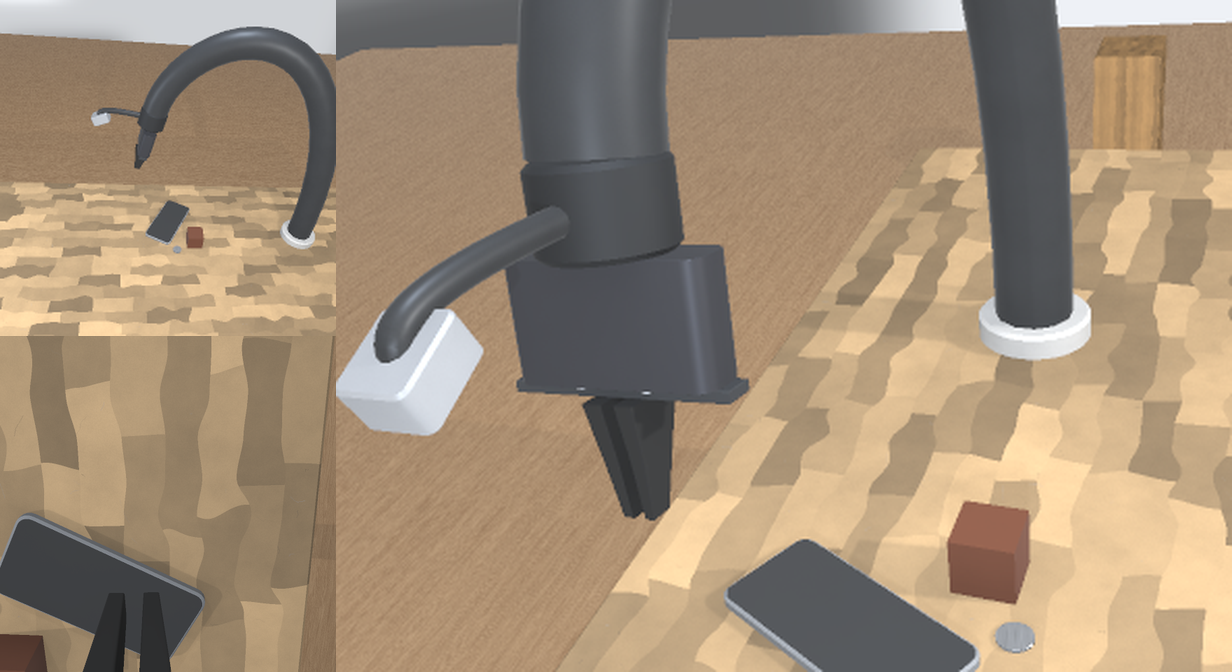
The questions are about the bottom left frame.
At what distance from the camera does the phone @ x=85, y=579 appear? approx. 0.308 m
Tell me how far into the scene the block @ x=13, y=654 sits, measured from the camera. approx. 0.318 m
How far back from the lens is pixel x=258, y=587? approx. 0.312 m
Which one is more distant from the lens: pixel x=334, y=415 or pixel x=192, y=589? pixel x=334, y=415
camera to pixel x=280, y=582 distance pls approx. 0.310 m
